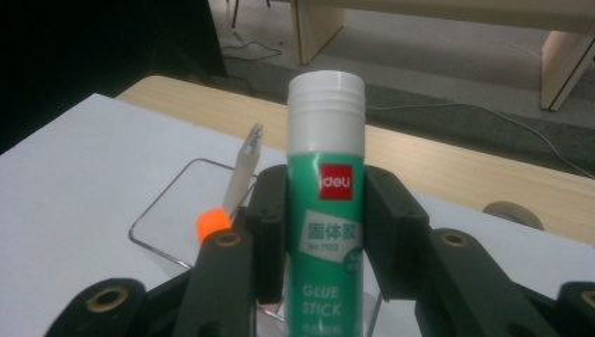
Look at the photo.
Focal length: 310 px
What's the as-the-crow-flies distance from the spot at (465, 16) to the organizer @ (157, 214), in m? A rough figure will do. About 1.47 m apart.
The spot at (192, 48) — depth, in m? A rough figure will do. The spot at (192, 48) sits about 1.35 m away.
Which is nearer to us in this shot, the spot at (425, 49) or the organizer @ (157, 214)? The organizer @ (157, 214) is closest.
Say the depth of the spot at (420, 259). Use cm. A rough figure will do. Roughly 7 cm.
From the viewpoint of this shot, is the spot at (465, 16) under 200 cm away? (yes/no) Yes
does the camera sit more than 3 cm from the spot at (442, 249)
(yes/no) Yes
